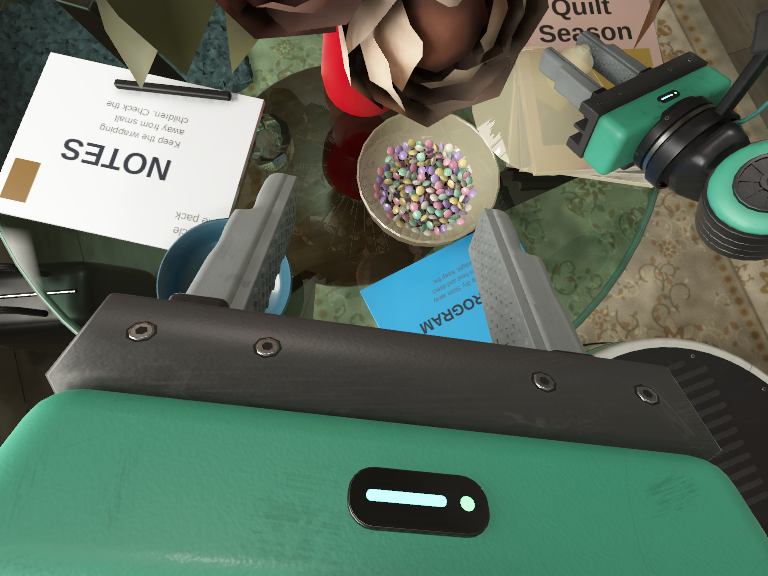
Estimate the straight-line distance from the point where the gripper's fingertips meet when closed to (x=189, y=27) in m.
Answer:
0.120

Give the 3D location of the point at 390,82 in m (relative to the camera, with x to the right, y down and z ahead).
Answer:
(0.003, -0.098, 0.200)

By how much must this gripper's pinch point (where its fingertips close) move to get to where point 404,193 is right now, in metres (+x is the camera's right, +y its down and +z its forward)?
(0.023, -0.084, 0.337)

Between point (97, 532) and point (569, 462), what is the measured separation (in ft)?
0.207

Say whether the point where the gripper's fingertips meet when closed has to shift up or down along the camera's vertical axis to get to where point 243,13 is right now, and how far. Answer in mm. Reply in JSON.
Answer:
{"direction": "up", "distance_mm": 91}

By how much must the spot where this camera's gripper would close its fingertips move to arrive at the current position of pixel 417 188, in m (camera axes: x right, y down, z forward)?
(0.038, -0.089, 0.331)

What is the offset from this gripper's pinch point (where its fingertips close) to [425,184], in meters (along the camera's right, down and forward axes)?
(0.048, -0.094, 0.333)

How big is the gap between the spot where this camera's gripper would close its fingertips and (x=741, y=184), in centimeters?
26.5

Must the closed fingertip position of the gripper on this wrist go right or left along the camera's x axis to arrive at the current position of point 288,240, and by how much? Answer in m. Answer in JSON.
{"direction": "left", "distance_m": 0.035}

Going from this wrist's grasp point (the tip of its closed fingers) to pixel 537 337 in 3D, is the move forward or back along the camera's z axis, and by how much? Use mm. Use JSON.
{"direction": "back", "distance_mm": 55}

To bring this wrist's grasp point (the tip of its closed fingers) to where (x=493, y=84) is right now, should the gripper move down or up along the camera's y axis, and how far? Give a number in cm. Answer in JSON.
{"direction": "up", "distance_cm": 8.7}

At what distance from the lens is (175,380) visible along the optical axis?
0.064 m

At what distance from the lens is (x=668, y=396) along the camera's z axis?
0.263 feet

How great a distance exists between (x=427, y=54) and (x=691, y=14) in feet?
4.850

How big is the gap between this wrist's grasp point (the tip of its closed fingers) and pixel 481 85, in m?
0.113

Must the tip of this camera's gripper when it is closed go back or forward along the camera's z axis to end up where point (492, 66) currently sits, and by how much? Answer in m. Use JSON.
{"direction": "forward", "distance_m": 0.067}

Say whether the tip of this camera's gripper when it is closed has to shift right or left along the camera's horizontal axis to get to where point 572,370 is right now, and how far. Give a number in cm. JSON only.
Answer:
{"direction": "right", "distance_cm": 3.5}

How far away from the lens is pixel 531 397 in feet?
0.243

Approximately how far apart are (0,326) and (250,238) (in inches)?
34.51

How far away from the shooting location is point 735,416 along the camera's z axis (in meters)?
0.722
